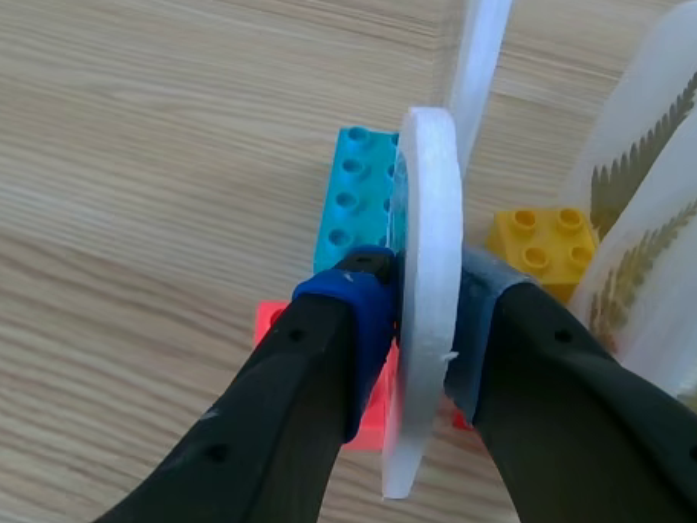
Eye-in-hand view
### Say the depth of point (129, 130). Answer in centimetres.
24.3 cm

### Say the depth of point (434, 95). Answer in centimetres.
26.2 cm

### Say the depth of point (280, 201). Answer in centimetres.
22.8 cm

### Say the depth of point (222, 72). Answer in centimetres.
26.7 cm

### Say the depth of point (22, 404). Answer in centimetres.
17.9 cm

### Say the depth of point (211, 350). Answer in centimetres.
19.2 cm

